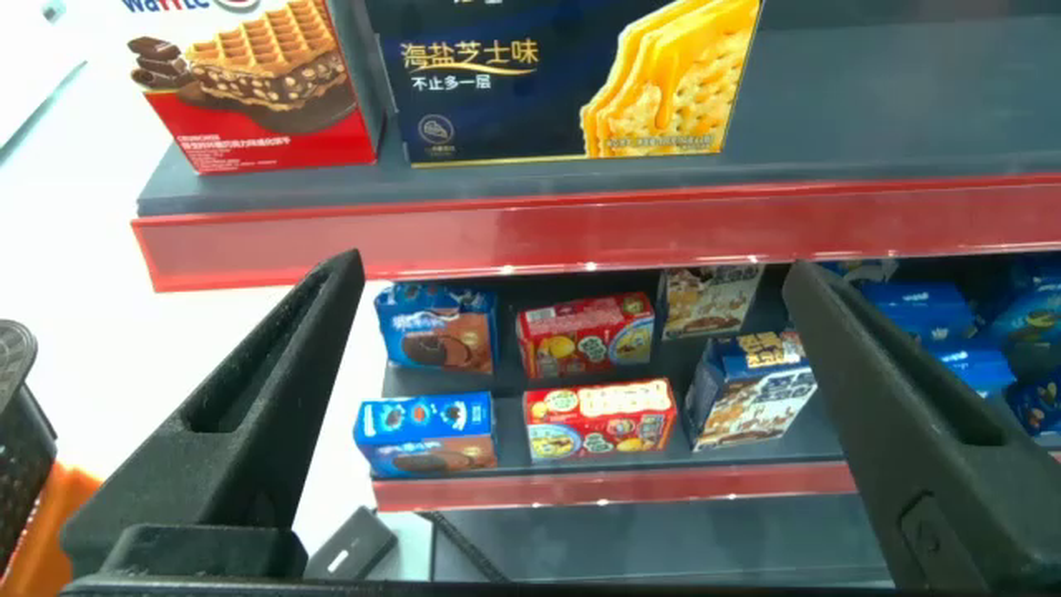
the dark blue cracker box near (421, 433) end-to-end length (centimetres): 12
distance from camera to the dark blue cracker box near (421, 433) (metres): 0.45
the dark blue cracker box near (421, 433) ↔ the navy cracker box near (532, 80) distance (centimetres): 33
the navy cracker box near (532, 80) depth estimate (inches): 8
